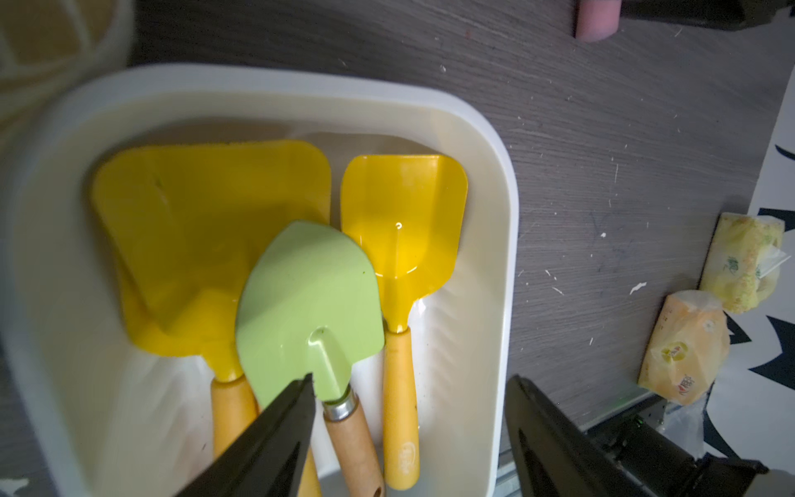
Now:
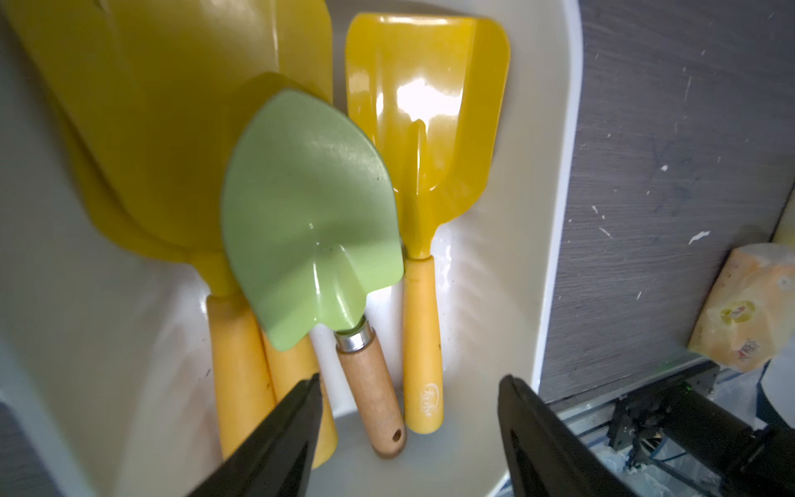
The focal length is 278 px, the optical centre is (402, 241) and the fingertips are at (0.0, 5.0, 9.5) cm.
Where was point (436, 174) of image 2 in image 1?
[412, 261]
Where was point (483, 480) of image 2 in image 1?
out of view
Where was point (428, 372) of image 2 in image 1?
[405, 432]
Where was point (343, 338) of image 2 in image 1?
[330, 407]
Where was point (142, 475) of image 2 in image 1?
out of view
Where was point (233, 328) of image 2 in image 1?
[232, 403]
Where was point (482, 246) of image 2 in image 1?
[450, 317]
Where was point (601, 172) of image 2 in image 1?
[551, 243]
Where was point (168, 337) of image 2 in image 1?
[174, 422]
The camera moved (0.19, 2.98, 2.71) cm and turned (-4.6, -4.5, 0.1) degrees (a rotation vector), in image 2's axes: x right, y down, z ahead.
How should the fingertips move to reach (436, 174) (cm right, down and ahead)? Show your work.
Match in image 1: (412, 261)
Lens distortion: small, but non-square pixels can throw off triangulation
Estimated depth: about 13.5 cm
Right of the camera: about 1.7 cm
Down from the camera: about -3.0 cm
From the fingertips = (right, down, depth) - fingertips = (1.7, -3.0, 13.5) - (0.0, 5.0, 9.5) = (1.7, -8.0, 4.0) cm
Would the fingertips close on that exact spot? no
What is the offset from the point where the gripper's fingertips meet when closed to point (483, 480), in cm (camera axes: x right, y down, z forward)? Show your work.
Match in image 1: out of view, so can't triangulate
Estimated depth: about 14.8 cm
Right of the camera: about 4.3 cm
Down from the camera: about 12.0 cm
From the fingertips = (right, down, depth) - fingertips = (4.3, 12.0, 14.8) - (0.0, 5.0, 9.5) = (4.3, 7.0, 5.3) cm
Would the fingertips close on that exact spot? no
